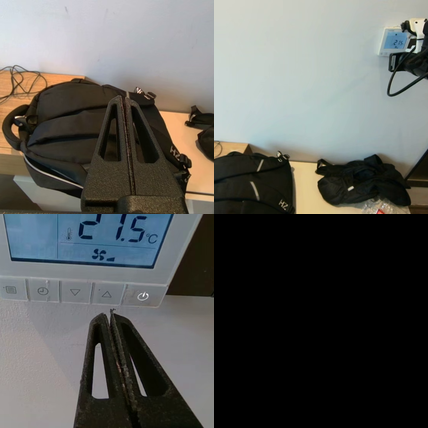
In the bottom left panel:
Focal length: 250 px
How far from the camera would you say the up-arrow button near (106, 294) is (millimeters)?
around 126 mm
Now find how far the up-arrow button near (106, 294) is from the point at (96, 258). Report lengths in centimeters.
around 2.2 cm
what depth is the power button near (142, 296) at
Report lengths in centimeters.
around 12.8 cm
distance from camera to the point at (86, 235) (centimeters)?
around 10.2 cm
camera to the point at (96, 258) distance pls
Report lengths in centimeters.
around 11.0 cm
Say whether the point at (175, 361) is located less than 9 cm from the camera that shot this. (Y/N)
N
